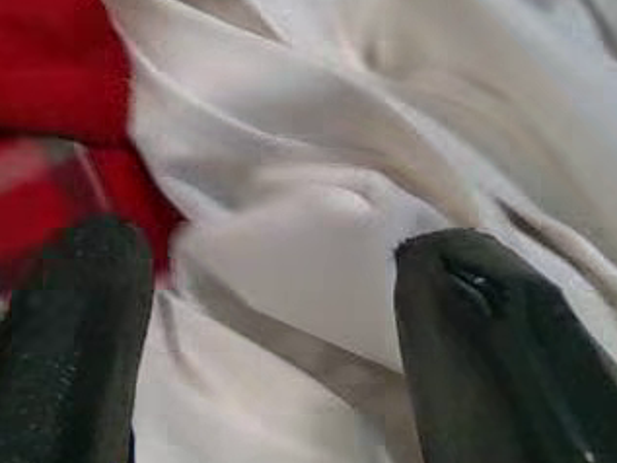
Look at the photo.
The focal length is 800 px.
the spot at 49,275 z-depth:
83 millimeters
the spot at 78,88 z-depth:
218 millimeters
the spot at 63,181 z-depth:
205 millimeters
